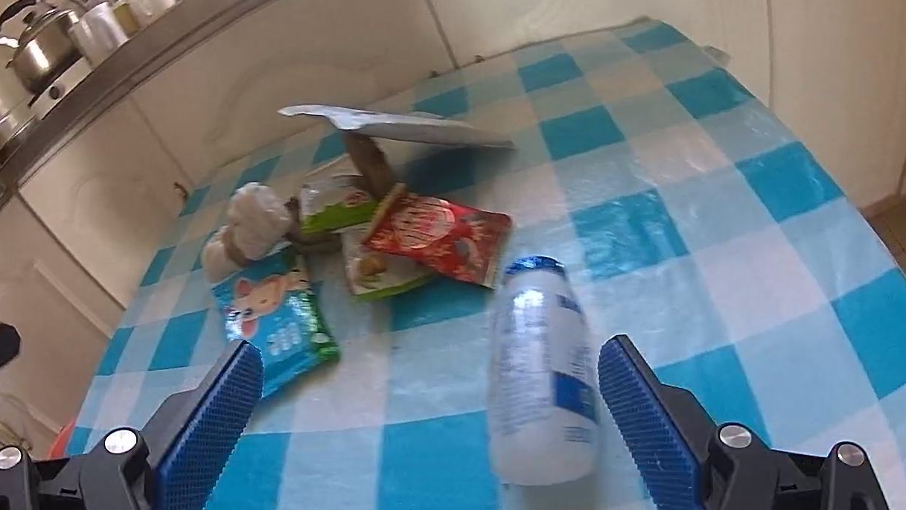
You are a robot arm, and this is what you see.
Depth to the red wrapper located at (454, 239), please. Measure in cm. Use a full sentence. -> The red wrapper located at (454, 239) is at a depth of 25.5 cm.
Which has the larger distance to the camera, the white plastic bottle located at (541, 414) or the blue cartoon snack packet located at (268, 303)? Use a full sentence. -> Comparing how far the white plastic bottle located at (541, 414) and the blue cartoon snack packet located at (268, 303) are from the camera, the farther is the blue cartoon snack packet.
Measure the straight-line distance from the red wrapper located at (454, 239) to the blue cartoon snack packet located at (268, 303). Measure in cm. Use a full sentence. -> The Euclidean distance from the red wrapper located at (454, 239) to the blue cartoon snack packet located at (268, 303) measures 13.4 cm.
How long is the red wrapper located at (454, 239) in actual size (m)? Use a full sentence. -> Judging from the image, the red wrapper located at (454, 239) is about 0.077 m long.
